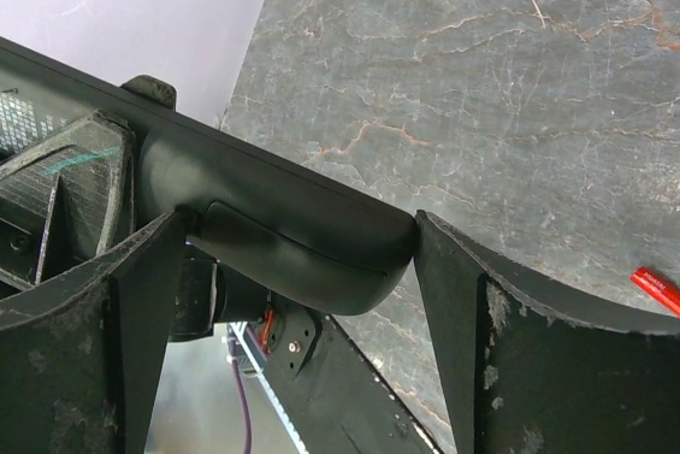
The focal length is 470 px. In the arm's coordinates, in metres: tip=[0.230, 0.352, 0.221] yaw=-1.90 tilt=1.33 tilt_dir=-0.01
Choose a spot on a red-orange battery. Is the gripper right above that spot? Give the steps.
Red-orange battery: at (660, 288)
Going straight down, the gripper lands at: (296, 223)
Error right in the picture ≈ 0.037 m
Error up in the picture ≈ -0.020 m
Picture right, in the arm's axes = (cos(yaw), sin(yaw)) = (cos(-1.90), sin(-1.90)) = (-0.323, -0.946)
Picture up, in the arm's axes = (-sin(yaw), cos(yaw)) = (0.946, -0.323)
Move = error right · picture right + error up · picture up = 0.037 · (-0.323, -0.946) + (-0.020) · (0.946, -0.323) = (-0.031, -0.029) m
Target = tip + move = (0.230, 0.352) + (-0.031, -0.029) = (0.199, 0.323) m
Distance to move = √((-0.031)² + (-0.029)²) = 0.042 m
Lined up (within 0.02 m)? 0.042 ≥ 0.02, so no
